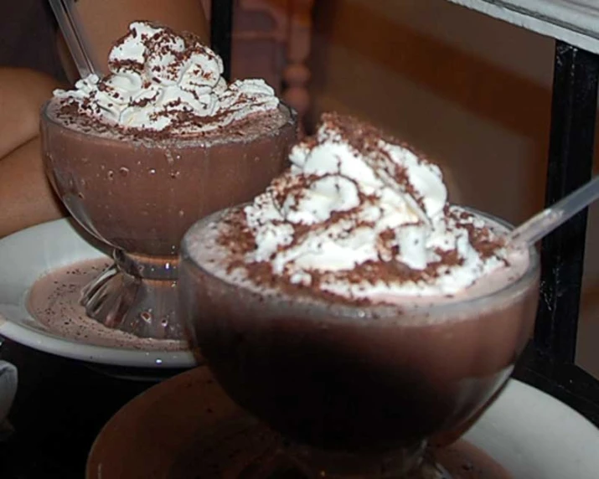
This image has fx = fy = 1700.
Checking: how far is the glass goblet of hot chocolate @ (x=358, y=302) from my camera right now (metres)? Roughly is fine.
The camera sees the glass goblet of hot chocolate @ (x=358, y=302) at a depth of 0.60 m.

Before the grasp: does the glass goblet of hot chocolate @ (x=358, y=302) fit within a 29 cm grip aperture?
Yes

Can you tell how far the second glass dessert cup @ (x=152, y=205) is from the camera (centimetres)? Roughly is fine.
Along the camera's viewing axis, the second glass dessert cup @ (x=152, y=205) is 80 cm out.

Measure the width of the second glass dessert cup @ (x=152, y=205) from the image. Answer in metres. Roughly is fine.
Measured across, the second glass dessert cup @ (x=152, y=205) comes to 0.13 m.

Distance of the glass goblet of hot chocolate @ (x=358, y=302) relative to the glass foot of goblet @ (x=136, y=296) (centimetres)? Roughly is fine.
The straight-line distance between the glass foot of goblet @ (x=136, y=296) and the glass goblet of hot chocolate @ (x=358, y=302) is 26 cm.

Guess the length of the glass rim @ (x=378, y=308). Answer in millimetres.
The span of the glass rim @ (x=378, y=308) along its longest direction is 122 mm.

